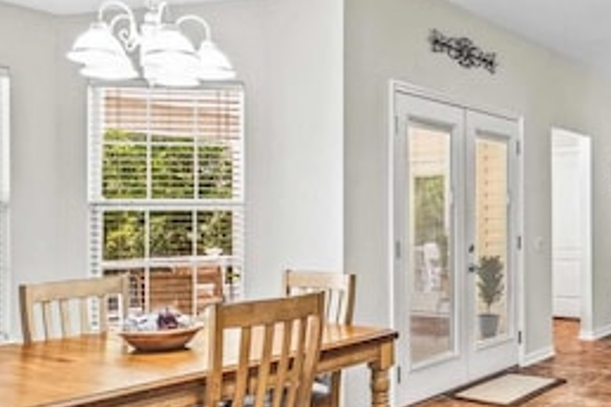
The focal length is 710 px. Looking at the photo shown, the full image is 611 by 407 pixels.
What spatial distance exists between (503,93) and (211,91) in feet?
7.04

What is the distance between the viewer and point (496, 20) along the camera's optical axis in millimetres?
5108

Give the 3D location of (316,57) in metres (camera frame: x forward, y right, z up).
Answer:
(4.17, 0.09, 0.83)

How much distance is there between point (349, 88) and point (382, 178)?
0.58m

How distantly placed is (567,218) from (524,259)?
323 cm

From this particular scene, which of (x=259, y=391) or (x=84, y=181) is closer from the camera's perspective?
(x=259, y=391)

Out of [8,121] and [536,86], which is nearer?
[8,121]

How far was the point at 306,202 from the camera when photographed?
424cm

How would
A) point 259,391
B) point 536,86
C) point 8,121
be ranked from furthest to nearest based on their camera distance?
1. point 536,86
2. point 8,121
3. point 259,391

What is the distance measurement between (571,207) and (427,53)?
15.1 feet

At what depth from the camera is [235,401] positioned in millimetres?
2279

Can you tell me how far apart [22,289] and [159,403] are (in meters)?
1.13

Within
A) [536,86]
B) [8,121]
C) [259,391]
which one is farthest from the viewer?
[536,86]

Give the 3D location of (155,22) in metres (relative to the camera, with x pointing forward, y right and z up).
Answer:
(2.54, -0.47, 0.60)

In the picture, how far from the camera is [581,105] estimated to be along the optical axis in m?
6.32

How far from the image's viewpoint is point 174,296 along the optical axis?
4.57 metres

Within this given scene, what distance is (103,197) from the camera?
14.9ft

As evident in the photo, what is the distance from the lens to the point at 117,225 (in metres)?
4.56

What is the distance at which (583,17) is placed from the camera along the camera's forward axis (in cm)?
517

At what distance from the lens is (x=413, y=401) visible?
446 cm

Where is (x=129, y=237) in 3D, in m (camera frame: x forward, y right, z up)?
(4.55, -1.00, -0.21)

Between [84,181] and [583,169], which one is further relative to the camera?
[583,169]

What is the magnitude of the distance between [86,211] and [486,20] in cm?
297
